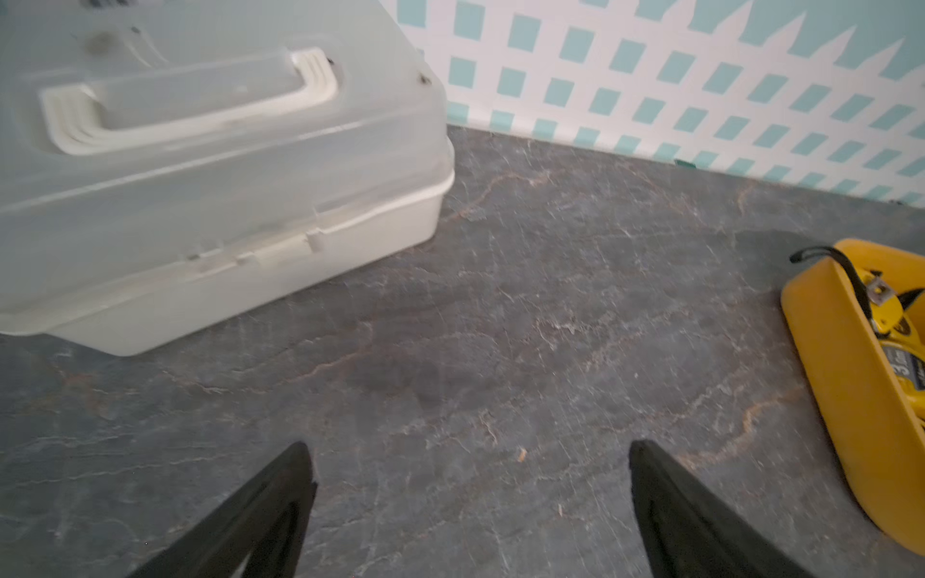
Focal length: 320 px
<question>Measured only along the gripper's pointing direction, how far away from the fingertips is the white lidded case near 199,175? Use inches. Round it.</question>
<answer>4 inches</answer>
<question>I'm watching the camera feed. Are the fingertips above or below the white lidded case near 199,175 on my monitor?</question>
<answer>below</answer>
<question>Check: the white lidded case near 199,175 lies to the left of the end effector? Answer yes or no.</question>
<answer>yes</answer>
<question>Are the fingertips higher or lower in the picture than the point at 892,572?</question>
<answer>higher</answer>
